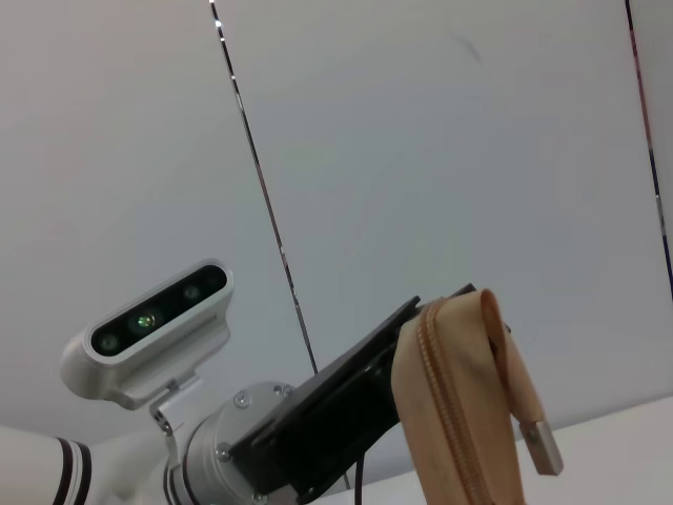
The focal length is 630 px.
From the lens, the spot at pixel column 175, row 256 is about 64.1 cm away.
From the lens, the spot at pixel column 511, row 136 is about 64.0 cm away.
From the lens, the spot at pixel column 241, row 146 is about 62.3 cm away.
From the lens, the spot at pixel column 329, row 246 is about 65.1 cm away.
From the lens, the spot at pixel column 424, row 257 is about 66.0 cm away.
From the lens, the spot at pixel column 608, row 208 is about 66.3 cm away.
